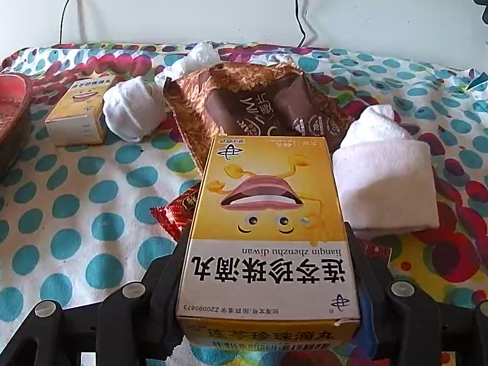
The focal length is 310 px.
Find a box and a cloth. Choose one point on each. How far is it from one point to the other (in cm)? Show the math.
Box: at (269, 227), depth ≈ 9.7 cm
Cloth: at (67, 212), depth ≈ 18.4 cm
Difference in the image plane ≈ 14.3 cm
Depth difference = 18.4 - 9.7 = 8.7 cm
Distance = sqrt(difference in the image plane^2 + depth difference^2) = sqrt(14.3^2 + 8.7^2) = 16.7 cm
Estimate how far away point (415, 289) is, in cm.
7.3
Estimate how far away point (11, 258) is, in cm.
14.7
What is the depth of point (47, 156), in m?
0.231
